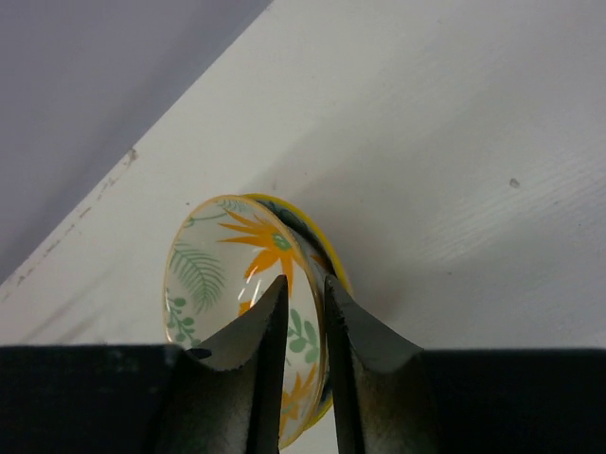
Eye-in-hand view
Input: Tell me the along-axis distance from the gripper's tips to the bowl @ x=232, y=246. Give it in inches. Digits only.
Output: 2.0
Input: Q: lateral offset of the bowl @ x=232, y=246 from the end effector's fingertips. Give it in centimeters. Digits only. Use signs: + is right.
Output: -4.4
